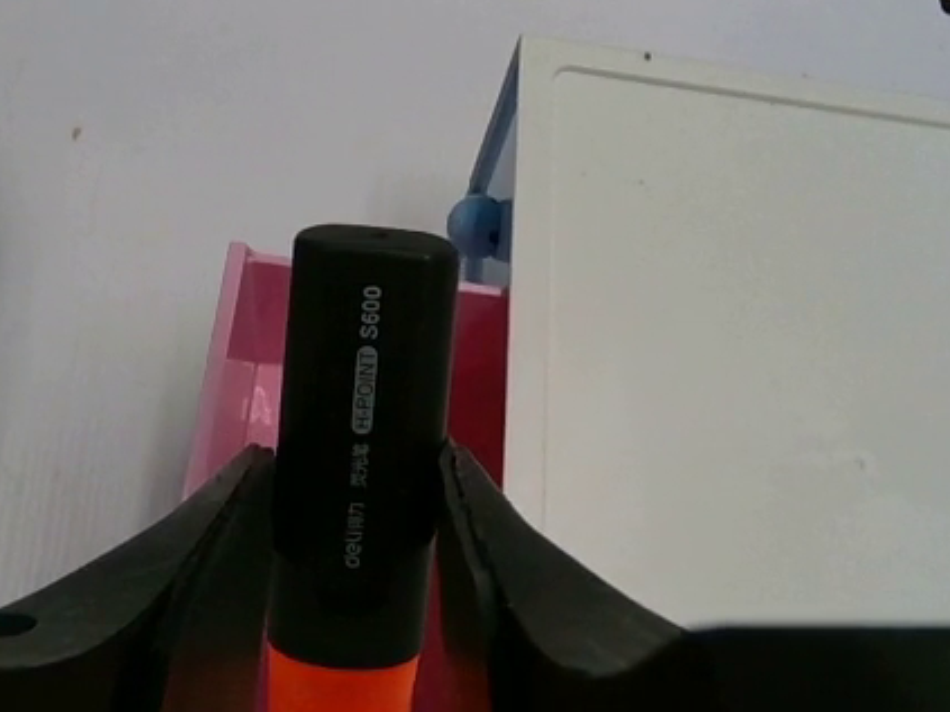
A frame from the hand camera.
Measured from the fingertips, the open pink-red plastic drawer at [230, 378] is 84 millimetres away.
